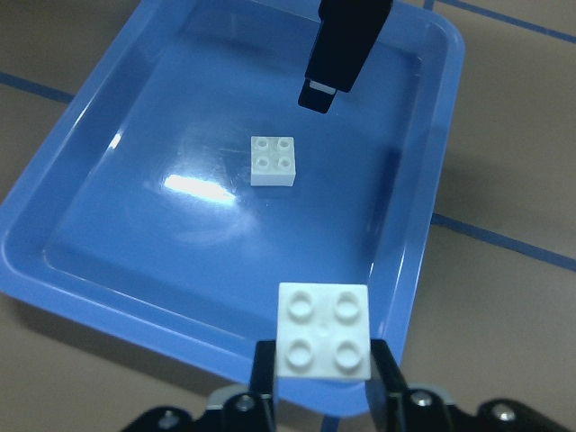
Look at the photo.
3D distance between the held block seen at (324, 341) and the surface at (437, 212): 215 mm.
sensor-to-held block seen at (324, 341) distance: 141 mm.
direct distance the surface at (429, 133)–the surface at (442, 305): 127 mm.
